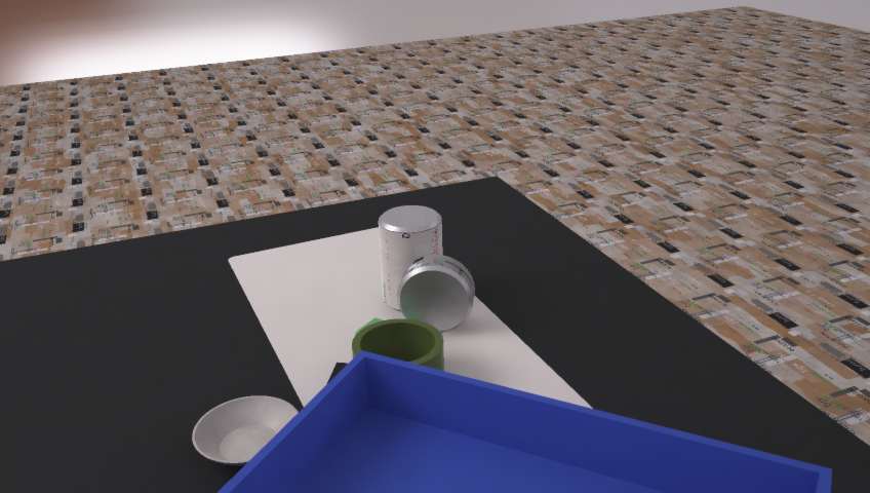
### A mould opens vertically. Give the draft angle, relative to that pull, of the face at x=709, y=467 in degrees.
0

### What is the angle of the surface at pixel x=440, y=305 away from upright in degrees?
0

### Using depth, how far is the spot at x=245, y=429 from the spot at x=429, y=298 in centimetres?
24.8

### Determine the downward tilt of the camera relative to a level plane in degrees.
25

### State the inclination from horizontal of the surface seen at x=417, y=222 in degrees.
1

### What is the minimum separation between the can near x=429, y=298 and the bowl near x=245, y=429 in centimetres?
19.0

